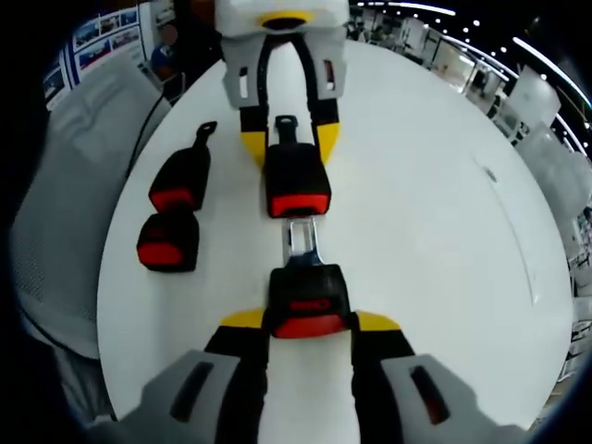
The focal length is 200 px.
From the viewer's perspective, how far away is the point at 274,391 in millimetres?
99

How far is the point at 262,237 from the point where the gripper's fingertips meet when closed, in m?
0.07

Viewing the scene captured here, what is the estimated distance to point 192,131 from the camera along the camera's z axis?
0.23 meters

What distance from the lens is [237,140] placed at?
0.703ft

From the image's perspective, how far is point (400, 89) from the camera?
380mm

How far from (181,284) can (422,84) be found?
0.87 m

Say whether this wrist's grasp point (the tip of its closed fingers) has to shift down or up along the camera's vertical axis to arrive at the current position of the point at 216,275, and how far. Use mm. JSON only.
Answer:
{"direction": "up", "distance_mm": 24}

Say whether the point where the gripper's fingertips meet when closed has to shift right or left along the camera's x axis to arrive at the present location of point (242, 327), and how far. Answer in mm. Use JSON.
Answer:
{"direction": "left", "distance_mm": 32}

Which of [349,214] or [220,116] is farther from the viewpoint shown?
[220,116]

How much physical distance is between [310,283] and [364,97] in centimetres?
36.2

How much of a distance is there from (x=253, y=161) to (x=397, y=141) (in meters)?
0.20

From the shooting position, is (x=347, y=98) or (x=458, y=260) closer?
(x=458, y=260)

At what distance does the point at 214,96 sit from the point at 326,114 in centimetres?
28.6

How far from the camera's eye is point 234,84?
113 millimetres

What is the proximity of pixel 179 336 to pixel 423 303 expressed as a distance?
199mm

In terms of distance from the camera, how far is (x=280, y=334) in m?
0.10

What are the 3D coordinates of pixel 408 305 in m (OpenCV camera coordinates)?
(0.086, 0.065, 0.133)

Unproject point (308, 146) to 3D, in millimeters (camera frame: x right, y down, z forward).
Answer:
(6, -75, 172)

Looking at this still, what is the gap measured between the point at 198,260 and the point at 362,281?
0.432ft

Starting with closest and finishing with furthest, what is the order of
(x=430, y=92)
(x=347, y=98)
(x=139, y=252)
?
(x=139, y=252)
(x=347, y=98)
(x=430, y=92)

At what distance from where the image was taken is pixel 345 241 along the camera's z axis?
0.518 ft

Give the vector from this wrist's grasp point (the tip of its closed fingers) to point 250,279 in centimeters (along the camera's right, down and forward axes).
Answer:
(-4.3, -2.2, 1.3)

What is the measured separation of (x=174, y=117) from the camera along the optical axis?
9.92 inches

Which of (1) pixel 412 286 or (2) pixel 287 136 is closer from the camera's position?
(1) pixel 412 286

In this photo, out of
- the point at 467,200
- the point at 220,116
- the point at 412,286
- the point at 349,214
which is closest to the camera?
the point at 412,286

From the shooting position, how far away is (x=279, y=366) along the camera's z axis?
0.11m

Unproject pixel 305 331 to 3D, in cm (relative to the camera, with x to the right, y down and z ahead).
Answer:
(0.2, 6.1, 10.2)
